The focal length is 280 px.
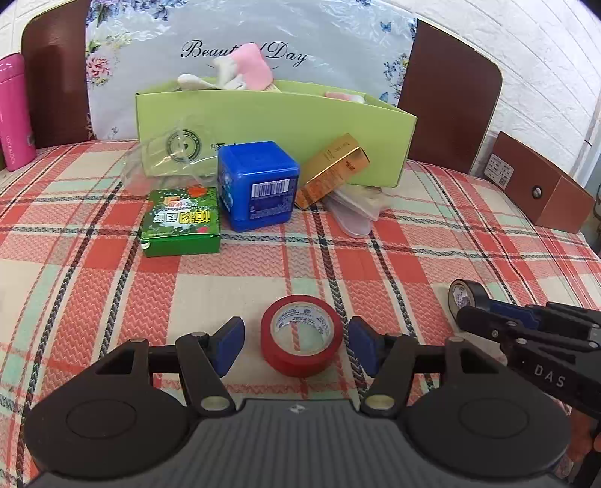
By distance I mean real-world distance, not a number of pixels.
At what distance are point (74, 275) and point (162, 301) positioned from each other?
0.268 feet

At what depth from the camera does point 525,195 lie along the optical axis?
38.1cm

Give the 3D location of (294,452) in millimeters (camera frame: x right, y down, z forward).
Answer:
(0, 39, 45)

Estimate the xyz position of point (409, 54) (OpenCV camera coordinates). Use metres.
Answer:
(0.171, -0.302, 0.318)

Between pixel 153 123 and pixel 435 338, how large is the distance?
11.91 inches

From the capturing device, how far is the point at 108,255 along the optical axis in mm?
184

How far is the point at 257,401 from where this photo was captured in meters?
0.060

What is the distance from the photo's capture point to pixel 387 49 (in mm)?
312

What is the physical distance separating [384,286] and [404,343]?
0.121 m

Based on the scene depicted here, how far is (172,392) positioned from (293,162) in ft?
0.593

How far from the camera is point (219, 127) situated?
0.757 feet

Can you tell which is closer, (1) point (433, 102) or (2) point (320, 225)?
(2) point (320, 225)

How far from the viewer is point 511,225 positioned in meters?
0.341

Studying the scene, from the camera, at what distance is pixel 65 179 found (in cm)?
24.1

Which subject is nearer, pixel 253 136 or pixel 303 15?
pixel 253 136

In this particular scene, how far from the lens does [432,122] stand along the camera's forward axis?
399 millimetres

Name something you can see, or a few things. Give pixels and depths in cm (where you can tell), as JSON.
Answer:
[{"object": "brown box", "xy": [541, 188]}, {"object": "gold box", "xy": [331, 169], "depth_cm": 24.1}, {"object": "red tape roll", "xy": [301, 335], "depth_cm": 16.2}, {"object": "blue cube box", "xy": [257, 186], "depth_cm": 20.0}, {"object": "green packet", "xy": [182, 222], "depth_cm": 19.7}, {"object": "pink bottle", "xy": [15, 113]}]

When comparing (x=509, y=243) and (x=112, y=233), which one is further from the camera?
(x=509, y=243)
